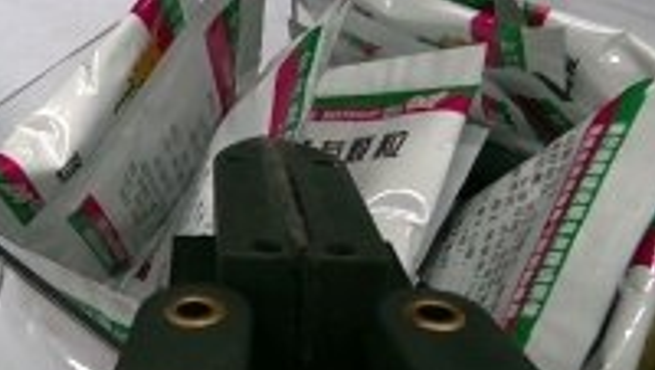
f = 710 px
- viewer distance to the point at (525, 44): 7 in
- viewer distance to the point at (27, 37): 14 in
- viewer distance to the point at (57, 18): 14 in
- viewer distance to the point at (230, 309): 3 in
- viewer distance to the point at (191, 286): 3 in
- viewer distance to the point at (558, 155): 5 in
